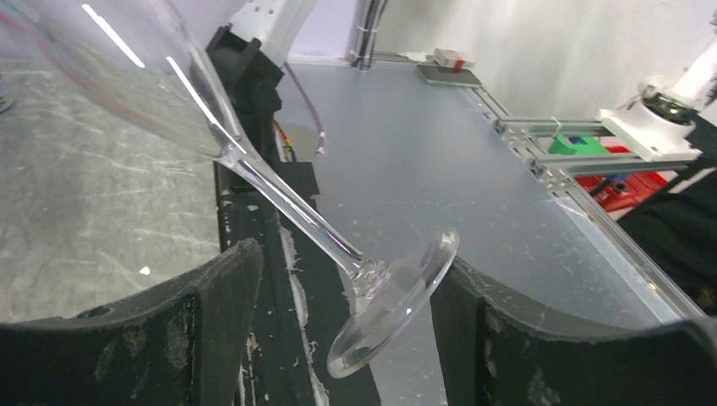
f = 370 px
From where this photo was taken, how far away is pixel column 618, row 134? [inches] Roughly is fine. 29 in
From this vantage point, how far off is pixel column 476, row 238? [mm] 487 mm
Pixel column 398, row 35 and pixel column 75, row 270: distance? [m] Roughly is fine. 0.89 m
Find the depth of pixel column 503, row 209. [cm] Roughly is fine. 54 cm
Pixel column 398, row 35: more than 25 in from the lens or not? yes
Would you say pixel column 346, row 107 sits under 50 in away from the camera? yes
